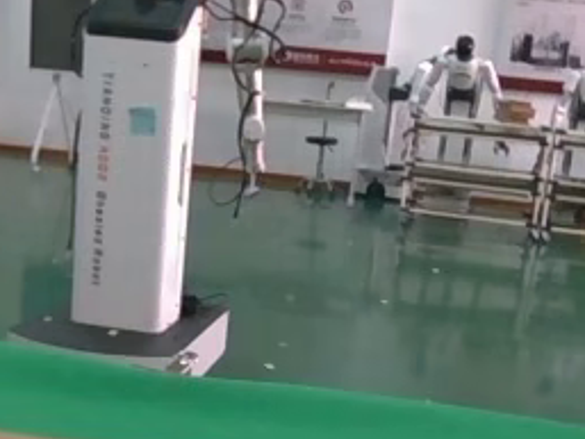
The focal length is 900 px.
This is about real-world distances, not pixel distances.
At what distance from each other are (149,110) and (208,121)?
3955mm

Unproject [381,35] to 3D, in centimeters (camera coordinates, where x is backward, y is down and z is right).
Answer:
(-664.3, -131.3, 63.6)

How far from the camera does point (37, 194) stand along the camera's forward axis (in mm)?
6016

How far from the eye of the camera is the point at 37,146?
6981 millimetres

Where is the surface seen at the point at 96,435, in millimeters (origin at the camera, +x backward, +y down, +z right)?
(-691, 171, -155)

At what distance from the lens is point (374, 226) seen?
5.85 m

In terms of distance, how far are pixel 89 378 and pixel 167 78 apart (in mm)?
1783

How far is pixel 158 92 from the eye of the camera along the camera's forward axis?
8.223ft

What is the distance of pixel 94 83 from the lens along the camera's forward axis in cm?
251.5

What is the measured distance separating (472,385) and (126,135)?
157.7cm

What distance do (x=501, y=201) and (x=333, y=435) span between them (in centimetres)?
572.5

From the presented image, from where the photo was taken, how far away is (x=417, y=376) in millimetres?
3300

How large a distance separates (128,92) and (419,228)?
3.64 meters

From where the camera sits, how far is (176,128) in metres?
2.55

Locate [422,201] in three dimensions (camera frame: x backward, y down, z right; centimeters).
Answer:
(-639.0, -11.7, 91.3)

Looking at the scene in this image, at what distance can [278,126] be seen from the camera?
680.2 centimetres

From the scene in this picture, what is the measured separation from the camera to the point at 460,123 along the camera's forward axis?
20.090 feet

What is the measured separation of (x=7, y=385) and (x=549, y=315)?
382.2 centimetres
